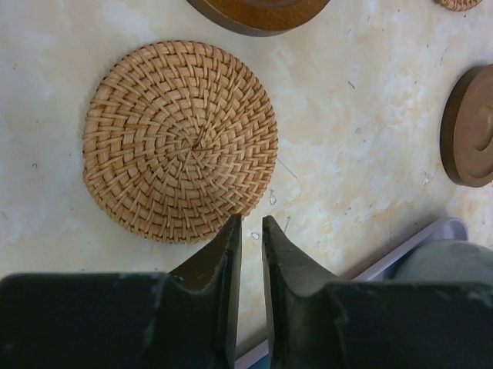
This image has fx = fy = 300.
Q: In the direction the gripper is pointing, how far off is the tan woven coaster at (x=180, y=150)? Measure in millimeters.
A: 23 millimetres
Q: So is the wooden coaster at (x=466, y=134) left of the fingers, or right of them?
A: Right
Q: Left/right offset of the tan woven coaster at (x=180, y=150) with respect to the end effector? Measure in millimeters.
A: 34 millimetres left
